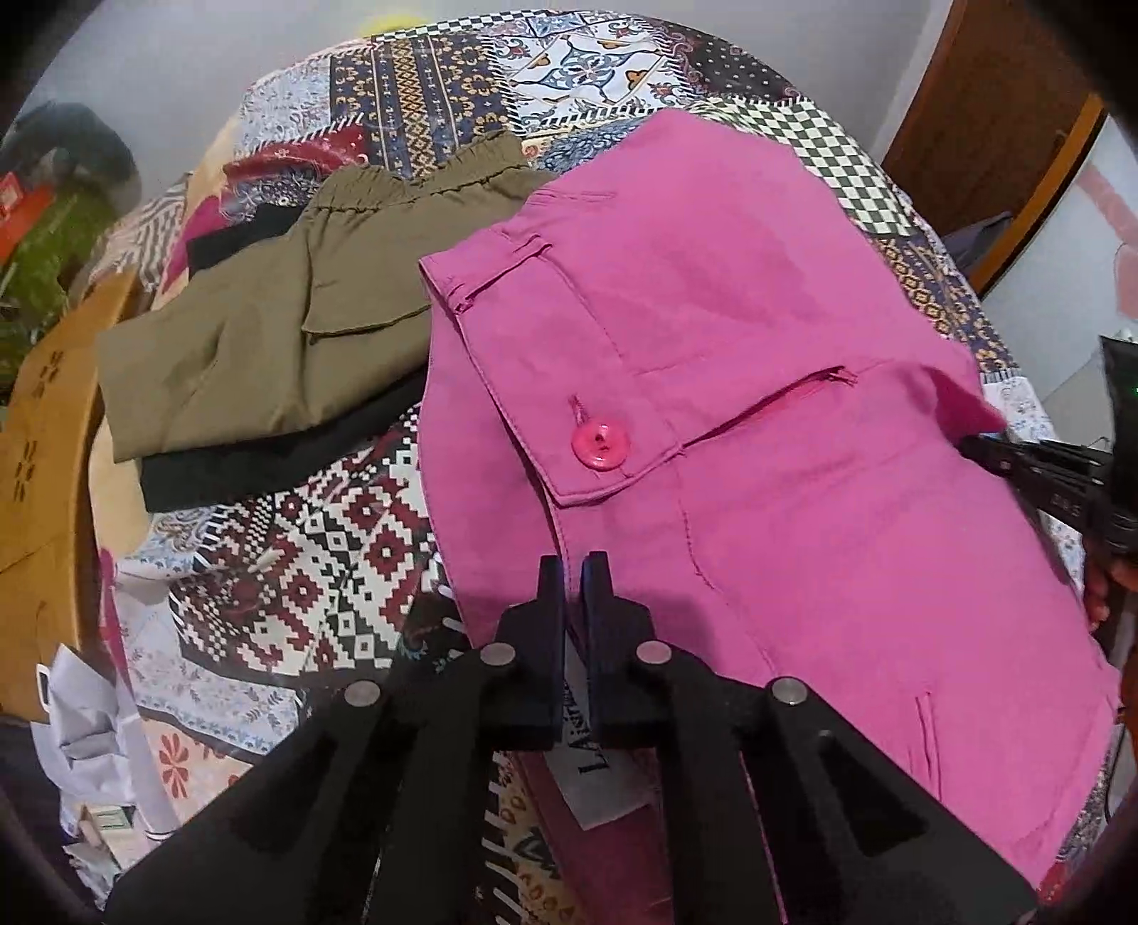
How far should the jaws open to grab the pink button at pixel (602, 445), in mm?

17mm

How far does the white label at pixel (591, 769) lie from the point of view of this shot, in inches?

3.5in

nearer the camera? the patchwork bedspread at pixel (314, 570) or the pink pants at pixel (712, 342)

the pink pants

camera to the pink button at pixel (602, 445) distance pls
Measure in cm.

12.8cm

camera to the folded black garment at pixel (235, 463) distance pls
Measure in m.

0.190m

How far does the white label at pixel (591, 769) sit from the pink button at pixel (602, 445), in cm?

9.0cm

